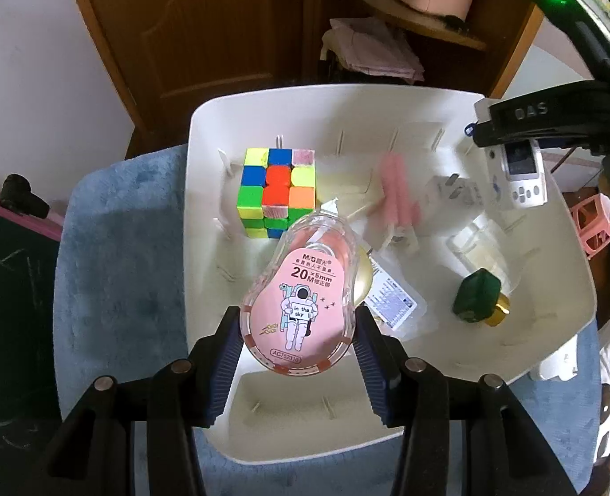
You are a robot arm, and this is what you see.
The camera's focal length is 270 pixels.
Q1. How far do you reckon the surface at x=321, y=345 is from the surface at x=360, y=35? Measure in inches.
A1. 36.9

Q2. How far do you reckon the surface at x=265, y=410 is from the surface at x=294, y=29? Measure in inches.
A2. 45.4

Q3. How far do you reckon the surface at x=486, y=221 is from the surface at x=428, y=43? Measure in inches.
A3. 28.7

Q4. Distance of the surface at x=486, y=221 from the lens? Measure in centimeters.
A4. 23.8

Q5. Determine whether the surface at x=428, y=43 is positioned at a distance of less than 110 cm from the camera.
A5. Yep.

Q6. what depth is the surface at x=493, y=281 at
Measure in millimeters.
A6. 176

